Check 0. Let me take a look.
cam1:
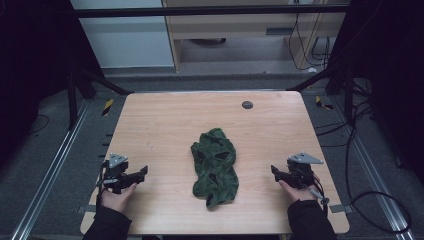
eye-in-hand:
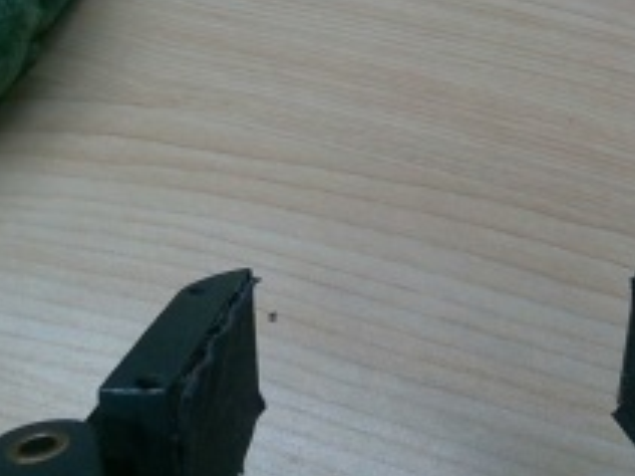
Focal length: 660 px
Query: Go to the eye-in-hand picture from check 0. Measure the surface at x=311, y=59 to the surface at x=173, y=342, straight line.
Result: The distance of the surface at x=311, y=59 from the surface at x=173, y=342 is about 147 millimetres.
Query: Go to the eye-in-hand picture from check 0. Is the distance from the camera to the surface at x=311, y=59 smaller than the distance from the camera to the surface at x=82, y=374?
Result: No
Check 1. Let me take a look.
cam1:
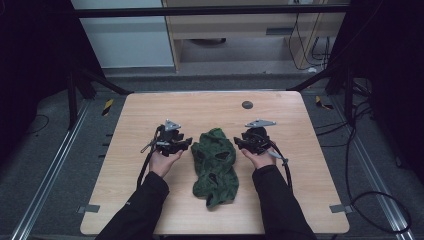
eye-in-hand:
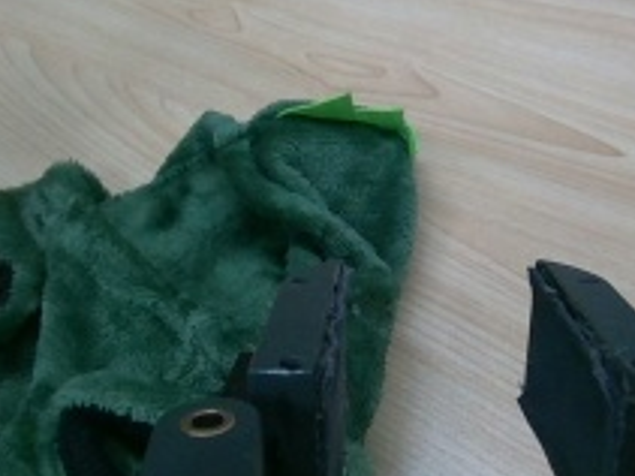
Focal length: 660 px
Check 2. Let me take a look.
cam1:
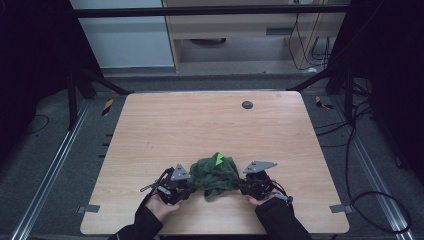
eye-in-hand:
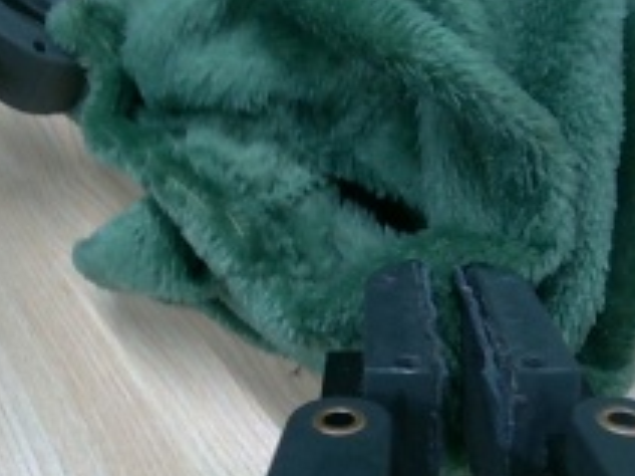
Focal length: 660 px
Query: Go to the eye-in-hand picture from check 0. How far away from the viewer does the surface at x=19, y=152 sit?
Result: The distance from the camera to the surface at x=19, y=152 is 199 millimetres.
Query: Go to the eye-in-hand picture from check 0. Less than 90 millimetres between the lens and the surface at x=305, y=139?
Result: No
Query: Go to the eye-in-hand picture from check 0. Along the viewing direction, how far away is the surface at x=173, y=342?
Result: From where the picture was taken, the surface at x=173, y=342 is about 78 millimetres away.
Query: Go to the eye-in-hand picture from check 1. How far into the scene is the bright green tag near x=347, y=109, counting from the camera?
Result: The z-distance from the camera to the bright green tag near x=347, y=109 is 207 millimetres.
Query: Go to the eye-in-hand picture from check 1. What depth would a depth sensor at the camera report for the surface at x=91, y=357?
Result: The surface at x=91, y=357 has a depth from the camera of 183 millimetres.
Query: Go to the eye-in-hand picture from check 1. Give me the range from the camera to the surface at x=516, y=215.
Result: The picture puts the surface at x=516, y=215 at a depth of 208 millimetres.
